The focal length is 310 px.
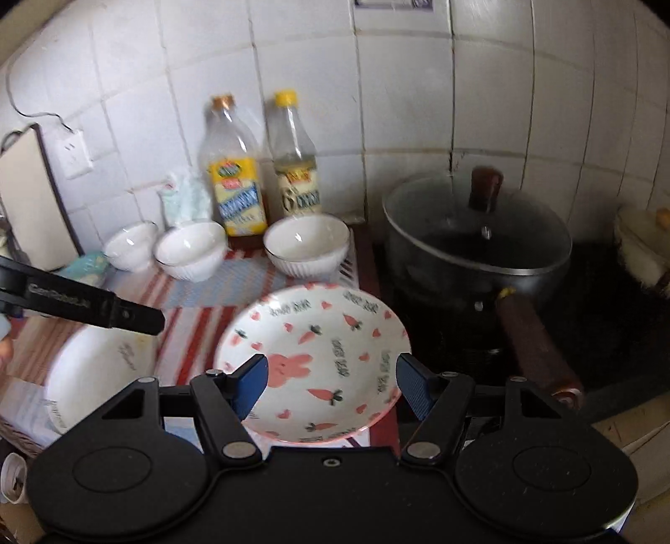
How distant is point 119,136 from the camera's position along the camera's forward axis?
16.65 inches

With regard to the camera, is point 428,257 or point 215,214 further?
point 215,214

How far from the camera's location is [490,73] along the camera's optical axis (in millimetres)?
355

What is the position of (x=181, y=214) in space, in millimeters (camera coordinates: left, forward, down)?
(267, 497, -136)

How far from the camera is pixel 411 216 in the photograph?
1.124 feet

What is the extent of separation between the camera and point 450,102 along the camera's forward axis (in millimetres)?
399

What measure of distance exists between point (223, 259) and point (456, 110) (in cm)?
45.9

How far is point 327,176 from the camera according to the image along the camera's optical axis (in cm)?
49.8

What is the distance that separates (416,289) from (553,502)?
0.32 metres

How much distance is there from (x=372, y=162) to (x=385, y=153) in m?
0.03

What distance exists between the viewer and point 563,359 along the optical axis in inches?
5.28

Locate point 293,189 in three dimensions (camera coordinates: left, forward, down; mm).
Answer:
(55, 439, -149)

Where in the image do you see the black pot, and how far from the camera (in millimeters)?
(478,247), 279 millimeters

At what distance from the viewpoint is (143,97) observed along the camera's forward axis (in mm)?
383

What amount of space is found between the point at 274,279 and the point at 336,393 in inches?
8.42

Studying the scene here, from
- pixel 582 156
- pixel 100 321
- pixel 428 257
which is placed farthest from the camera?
pixel 582 156

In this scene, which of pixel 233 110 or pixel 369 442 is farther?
pixel 233 110

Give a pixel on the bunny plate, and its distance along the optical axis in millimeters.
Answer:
(318, 356), 328 millimeters

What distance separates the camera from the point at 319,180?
502mm
